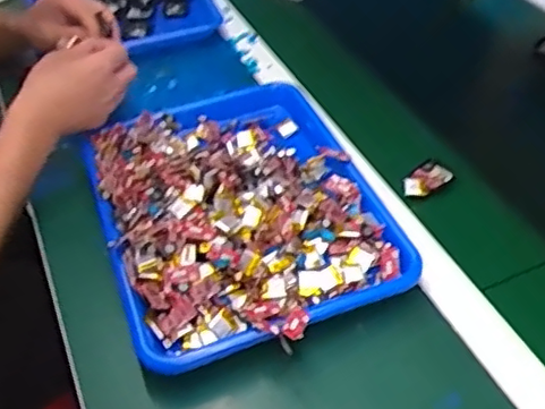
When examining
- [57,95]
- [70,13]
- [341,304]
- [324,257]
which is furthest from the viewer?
[70,13]

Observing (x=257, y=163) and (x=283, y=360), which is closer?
(x=283, y=360)

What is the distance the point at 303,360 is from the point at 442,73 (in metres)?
0.593

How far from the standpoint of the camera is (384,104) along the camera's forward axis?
3.327ft

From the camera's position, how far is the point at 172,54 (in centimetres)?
86.8

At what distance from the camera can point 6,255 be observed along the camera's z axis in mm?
759

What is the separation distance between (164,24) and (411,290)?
0.557m

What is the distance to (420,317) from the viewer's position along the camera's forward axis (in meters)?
0.548

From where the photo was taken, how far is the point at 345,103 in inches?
41.19

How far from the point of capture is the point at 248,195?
0.609 meters

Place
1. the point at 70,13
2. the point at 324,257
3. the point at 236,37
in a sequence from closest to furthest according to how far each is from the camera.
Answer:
the point at 324,257 < the point at 70,13 < the point at 236,37

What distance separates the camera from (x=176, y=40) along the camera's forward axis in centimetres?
87.6

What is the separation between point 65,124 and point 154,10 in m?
0.325

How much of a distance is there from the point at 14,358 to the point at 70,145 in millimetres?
290

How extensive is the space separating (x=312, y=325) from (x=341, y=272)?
0.200 ft

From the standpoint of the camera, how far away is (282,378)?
547 mm

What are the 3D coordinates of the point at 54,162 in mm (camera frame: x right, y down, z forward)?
(-228, -44, 710)

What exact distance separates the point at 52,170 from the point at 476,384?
473 mm

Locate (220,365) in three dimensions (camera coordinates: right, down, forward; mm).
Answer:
(-41, 127, 525)

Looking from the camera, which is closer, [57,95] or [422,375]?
[422,375]

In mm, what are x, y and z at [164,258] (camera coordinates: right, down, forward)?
(-92, 46, 572)

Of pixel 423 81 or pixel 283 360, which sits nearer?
pixel 283 360

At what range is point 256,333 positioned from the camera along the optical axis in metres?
0.520
